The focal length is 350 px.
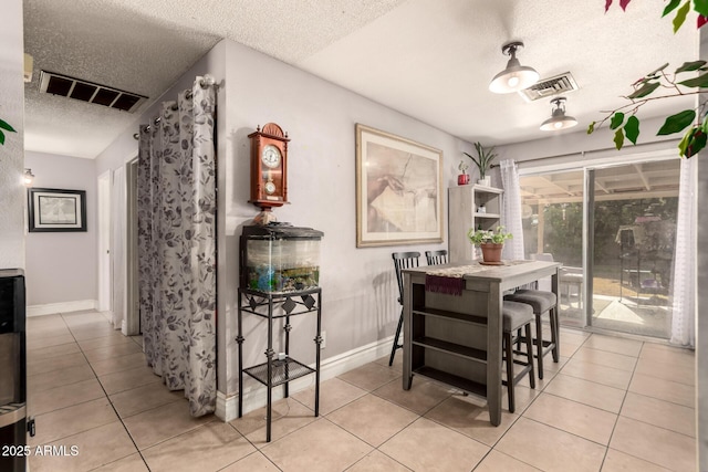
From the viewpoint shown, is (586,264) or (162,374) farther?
(586,264)

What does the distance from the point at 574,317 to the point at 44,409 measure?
545cm

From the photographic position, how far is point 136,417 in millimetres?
2260

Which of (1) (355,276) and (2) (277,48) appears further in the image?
(1) (355,276)

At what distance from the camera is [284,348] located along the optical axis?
2574 mm

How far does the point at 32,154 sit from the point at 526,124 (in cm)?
664

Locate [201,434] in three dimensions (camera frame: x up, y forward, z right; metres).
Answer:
(-1.19, 2.08, -0.91)

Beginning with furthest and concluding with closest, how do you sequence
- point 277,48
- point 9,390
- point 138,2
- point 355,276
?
1. point 355,276
2. point 277,48
3. point 138,2
4. point 9,390

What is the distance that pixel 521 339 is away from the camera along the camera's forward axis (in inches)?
116

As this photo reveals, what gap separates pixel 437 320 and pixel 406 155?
1.77m

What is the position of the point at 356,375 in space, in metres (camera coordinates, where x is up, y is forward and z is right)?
(-1.17, 2.92, 0.02)

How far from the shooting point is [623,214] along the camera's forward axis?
408cm

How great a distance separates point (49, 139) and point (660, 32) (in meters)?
6.19

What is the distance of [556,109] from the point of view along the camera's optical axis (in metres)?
3.15

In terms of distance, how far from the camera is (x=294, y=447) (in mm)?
1960

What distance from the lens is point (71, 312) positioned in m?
5.15

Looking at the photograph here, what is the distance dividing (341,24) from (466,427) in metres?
2.59

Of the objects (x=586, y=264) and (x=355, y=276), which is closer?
(x=355, y=276)

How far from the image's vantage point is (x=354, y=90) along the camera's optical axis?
3.05 meters

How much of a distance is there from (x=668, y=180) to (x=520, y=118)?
1.79 m

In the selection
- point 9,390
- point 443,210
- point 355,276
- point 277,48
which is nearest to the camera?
point 9,390

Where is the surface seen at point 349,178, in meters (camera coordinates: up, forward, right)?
(0.50, 3.04, -0.04)

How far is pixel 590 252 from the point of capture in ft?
14.0
